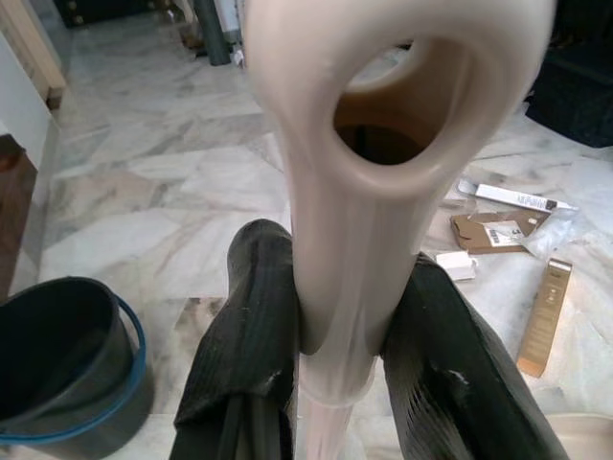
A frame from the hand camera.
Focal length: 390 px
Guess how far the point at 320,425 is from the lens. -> 124 mm
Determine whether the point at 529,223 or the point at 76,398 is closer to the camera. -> the point at 76,398
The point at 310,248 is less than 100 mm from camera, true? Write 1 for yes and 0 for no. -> 1
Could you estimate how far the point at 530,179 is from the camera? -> 1248 mm
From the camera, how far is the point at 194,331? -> 951 mm
